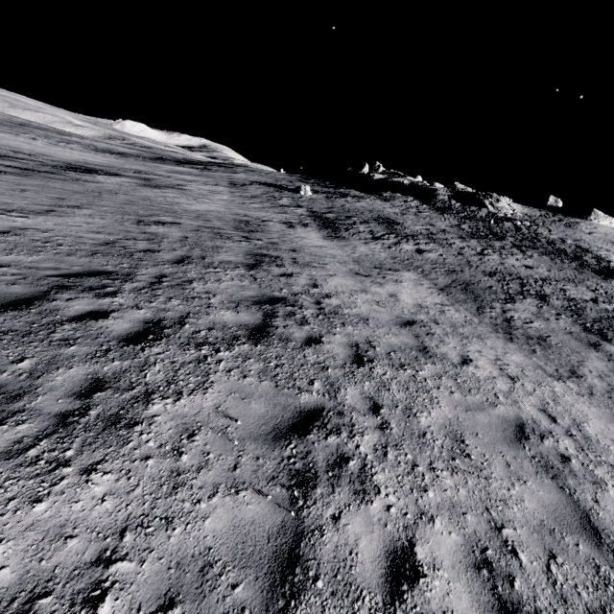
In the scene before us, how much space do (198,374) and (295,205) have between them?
24510 mm

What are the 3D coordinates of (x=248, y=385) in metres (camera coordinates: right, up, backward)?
(-0.91, -1.23, -4.82)

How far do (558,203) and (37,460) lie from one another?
71.2 metres

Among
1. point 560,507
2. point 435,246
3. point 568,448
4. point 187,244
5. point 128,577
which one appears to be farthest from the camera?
point 435,246

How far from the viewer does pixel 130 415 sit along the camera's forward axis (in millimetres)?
3752

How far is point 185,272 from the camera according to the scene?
320 inches

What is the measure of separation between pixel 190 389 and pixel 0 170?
16339 millimetres

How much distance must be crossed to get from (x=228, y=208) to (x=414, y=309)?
1411cm

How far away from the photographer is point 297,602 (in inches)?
102

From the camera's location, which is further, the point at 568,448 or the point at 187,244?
the point at 187,244

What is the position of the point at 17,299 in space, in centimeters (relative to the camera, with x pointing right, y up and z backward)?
(-501, 12, -532)

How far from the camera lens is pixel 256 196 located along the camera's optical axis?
27.8 meters

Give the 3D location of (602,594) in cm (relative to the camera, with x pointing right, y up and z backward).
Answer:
(317, -309, -330)

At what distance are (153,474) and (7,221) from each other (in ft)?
30.3

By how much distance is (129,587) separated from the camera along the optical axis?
7.88ft

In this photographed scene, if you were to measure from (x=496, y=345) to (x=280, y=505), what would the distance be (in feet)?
29.1

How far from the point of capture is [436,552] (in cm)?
326

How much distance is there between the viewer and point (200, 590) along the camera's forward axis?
250cm

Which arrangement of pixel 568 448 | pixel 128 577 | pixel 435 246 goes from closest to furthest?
1. pixel 128 577
2. pixel 568 448
3. pixel 435 246

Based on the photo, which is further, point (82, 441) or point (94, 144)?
point (94, 144)

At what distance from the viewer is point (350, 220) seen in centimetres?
2538

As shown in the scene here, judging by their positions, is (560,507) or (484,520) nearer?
(484,520)

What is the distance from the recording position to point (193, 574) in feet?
8.46
